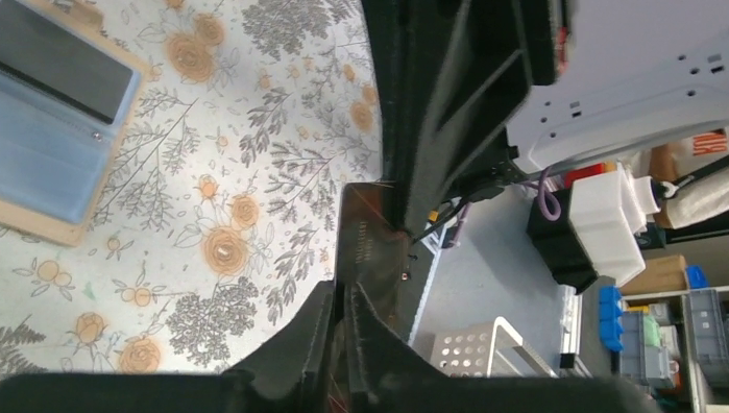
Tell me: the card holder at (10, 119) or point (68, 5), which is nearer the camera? It's the card holder at (10, 119).
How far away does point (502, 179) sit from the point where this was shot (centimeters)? About 48.2 centimeters from the camera.
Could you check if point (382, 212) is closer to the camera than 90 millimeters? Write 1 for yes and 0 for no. 0
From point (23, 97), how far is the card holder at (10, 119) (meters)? Estimated: 0.018 meters.
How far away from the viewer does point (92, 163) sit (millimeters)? I'd say 297 millimeters.
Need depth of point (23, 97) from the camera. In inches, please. 10.9 inches from the camera.
